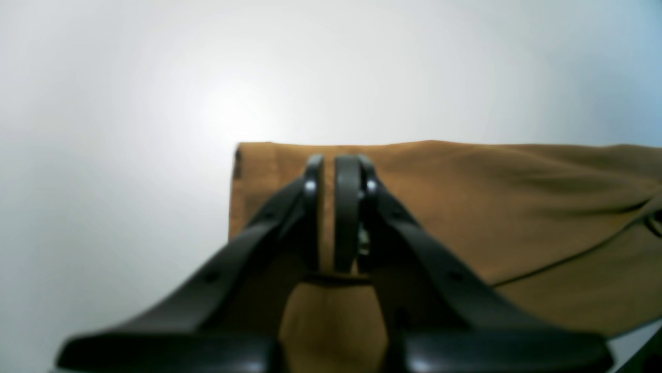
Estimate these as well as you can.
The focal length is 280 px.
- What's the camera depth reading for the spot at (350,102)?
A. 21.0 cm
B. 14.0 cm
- A
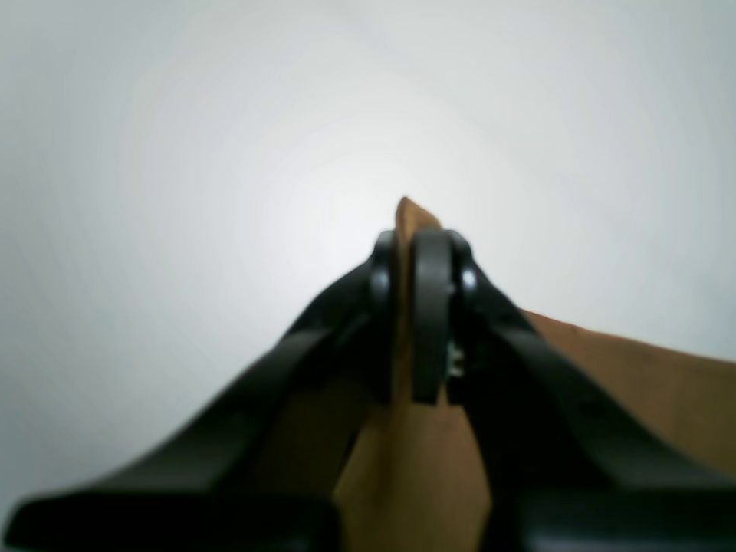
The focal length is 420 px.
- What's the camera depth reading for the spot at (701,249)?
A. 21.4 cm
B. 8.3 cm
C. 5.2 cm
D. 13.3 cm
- A
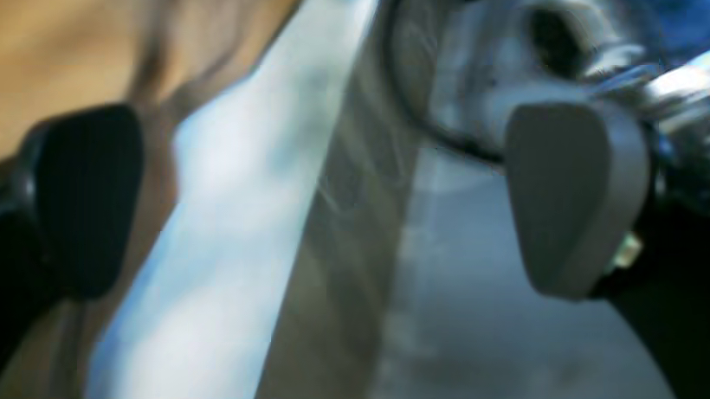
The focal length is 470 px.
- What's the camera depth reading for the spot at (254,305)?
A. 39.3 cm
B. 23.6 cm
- B
